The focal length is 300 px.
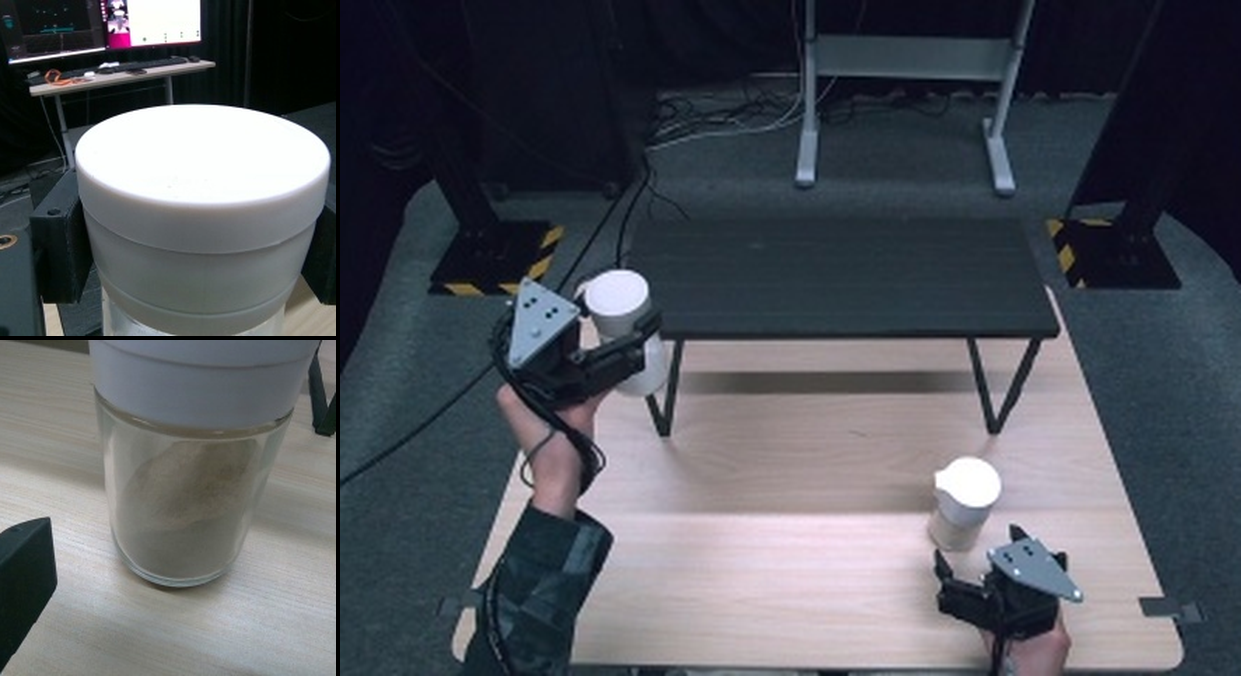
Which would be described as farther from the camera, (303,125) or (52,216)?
(303,125)

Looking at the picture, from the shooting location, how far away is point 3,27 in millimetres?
1513

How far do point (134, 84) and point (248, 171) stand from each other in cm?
198.4

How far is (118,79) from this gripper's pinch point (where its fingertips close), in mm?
1480

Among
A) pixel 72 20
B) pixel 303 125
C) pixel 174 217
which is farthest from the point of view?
pixel 72 20

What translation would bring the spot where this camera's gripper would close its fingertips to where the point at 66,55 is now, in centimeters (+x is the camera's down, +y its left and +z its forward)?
(-64.9, 58.5, 159.7)

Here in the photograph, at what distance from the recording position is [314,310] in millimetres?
340

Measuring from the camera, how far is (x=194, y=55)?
1.99m

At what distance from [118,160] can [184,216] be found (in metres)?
0.02

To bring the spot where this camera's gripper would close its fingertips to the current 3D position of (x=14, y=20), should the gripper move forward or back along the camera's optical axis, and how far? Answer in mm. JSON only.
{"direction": "forward", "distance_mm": 1413}

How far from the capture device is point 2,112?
6.079ft

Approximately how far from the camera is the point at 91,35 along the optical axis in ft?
5.72

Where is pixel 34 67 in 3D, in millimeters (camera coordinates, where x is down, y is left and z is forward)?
(-563, 752, 1686)

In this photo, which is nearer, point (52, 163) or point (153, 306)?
point (153, 306)

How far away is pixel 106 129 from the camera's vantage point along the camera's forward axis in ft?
0.27

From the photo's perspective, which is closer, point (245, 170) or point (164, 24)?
point (245, 170)

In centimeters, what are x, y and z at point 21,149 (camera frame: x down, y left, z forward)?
(-12.6, 97.7, 200.1)

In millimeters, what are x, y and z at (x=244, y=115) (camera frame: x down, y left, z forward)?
(-16, -23, 91)

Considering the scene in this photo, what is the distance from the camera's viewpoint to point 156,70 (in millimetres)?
1602

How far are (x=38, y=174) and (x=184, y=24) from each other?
1387 mm

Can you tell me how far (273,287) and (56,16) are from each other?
187.4 cm

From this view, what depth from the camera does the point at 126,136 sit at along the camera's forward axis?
0.260ft

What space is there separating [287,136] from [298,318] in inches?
12.82

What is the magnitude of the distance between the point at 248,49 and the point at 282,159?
55.20 inches

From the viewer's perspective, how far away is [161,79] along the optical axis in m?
2.01

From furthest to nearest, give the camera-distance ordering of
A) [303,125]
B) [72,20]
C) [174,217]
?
[72,20] → [303,125] → [174,217]

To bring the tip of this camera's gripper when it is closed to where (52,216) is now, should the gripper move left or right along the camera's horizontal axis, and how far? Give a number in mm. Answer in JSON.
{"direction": "left", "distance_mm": 34}
